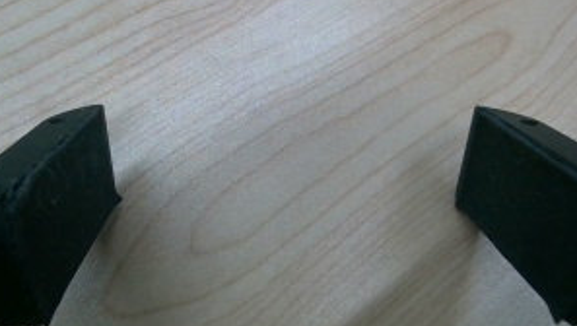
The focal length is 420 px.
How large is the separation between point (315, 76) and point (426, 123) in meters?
0.031

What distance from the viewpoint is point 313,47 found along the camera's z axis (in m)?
0.117

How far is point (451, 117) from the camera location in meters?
0.113

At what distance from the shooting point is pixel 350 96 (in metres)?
0.112

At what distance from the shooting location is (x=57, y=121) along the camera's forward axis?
2.90 inches

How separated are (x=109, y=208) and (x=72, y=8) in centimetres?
6.5

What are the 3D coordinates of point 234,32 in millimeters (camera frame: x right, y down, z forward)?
(-15, -37, 117)

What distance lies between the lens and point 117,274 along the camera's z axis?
0.093 m

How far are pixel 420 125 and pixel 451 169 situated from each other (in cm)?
1.4

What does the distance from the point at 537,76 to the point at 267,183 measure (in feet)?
0.264

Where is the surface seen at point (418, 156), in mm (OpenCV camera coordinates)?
(32, -2, 108)

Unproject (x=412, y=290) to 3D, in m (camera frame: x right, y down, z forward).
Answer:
(0.027, 0.028, 0.097)

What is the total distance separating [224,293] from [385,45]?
3.10 inches

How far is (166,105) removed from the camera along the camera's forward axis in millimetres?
108

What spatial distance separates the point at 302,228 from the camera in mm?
100

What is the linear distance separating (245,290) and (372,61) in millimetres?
69

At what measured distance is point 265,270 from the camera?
96 mm

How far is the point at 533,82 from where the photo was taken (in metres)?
0.118

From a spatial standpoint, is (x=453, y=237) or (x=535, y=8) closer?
(x=453, y=237)

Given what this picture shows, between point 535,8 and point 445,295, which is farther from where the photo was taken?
point 535,8
